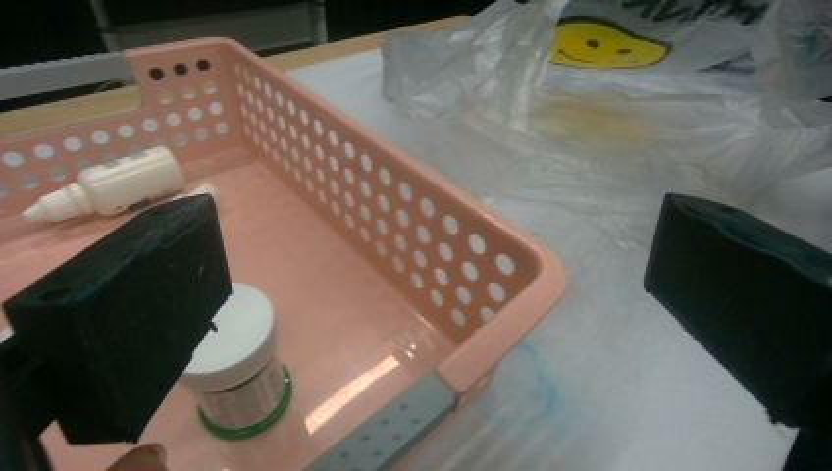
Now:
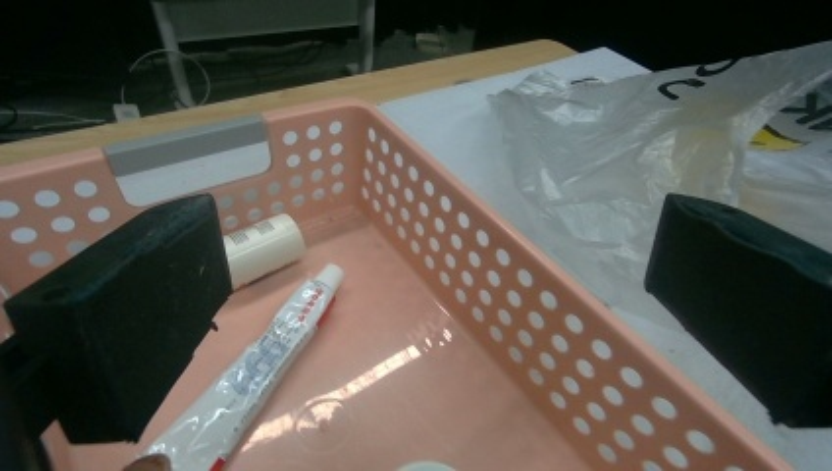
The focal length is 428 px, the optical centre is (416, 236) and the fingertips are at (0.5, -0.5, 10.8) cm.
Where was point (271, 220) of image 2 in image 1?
[147, 151]
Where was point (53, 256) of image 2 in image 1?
out of view
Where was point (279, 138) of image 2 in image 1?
[145, 74]
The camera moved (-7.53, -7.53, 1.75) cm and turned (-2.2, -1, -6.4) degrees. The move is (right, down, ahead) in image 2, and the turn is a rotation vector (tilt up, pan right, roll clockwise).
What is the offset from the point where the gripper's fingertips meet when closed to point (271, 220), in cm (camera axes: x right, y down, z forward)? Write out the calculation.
Match in image 1: (147, 151)
Lens distortion: small
Corrected for the turn = (147, 151) rotated by (2.2, 1, 6.4) degrees = (167, 106)
Parallax in y = 106 - 220 = -114 px
Pixels from centre = 106 - 236 = -130 px
Depth = (focal length * move down - pixels from centre * move ahead) / parallax = (428 * (-7.53) - (-130) * 1.75) / (-114) = (-3222.84 - (-227.5)) / (-114) = -2995.34 / (-114) = 26.3 cm
Right of the camera = (x - centre x) * depth / focal length = (271 - 416) * 26.3 / 428 = -8.9 cm
Down from the camera = (y - centre y) * depth / focal length = (220 - 236) * 26.3 / 428 = -1.0 cm
Offset = (right, down, depth) - fingertips = (-8.9, -1.0, 26.3) - (0.5, -0.5, 10.8) = (-9.4, -0.5, 15.5) cm
Would closing now pinch that exact spot? no
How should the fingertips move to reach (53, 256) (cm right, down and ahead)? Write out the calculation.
Match in image 1: out of view, so can't triangulate
Estimated depth ≈ 21.0 cm
Right of the camera ≈ -18.0 cm
Down from the camera ≈ 1.0 cm
Offset = (right, down, depth) - fingertips = (-18.0, 1.0, 21.0) - (0.5, -0.5, 10.8) = (-18.5, 1.5, 10.2) cm
Would closing now pinch that exact spot? no
